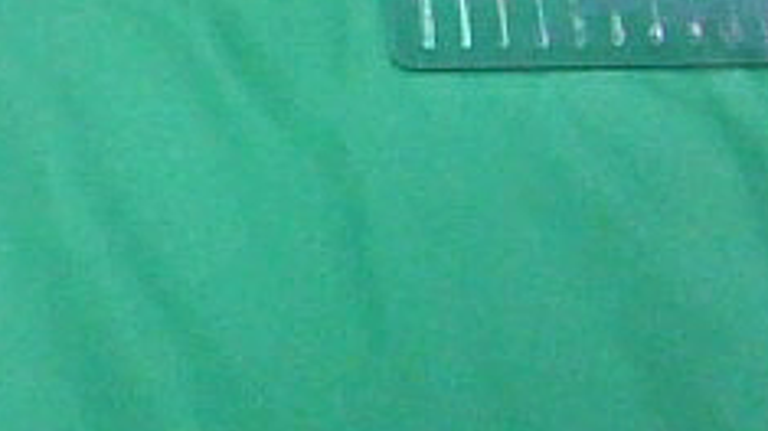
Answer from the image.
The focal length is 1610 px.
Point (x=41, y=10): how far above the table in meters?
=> 0.000 metres
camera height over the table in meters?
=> 0.359 metres
